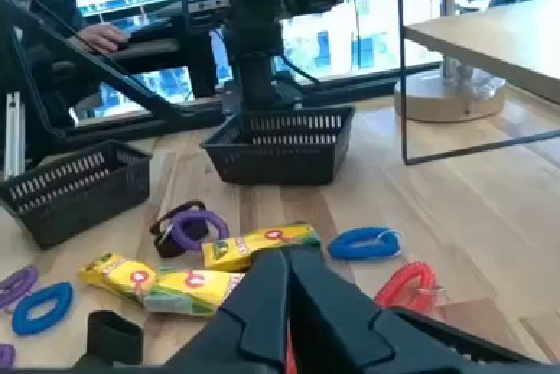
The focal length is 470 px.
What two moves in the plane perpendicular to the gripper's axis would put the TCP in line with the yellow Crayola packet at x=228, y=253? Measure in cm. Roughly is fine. 3cm to the left and 13cm down
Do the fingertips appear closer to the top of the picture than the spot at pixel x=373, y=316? Yep
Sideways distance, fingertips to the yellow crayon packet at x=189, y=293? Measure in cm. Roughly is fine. 5cm to the left
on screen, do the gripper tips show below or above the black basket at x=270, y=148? Below
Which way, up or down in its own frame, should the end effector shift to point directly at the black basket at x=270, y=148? Down
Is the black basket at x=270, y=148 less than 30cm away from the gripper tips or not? Nope
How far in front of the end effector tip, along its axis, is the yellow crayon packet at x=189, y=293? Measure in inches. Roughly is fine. 7in
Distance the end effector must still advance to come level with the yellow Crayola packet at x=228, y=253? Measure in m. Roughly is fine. 0.24m
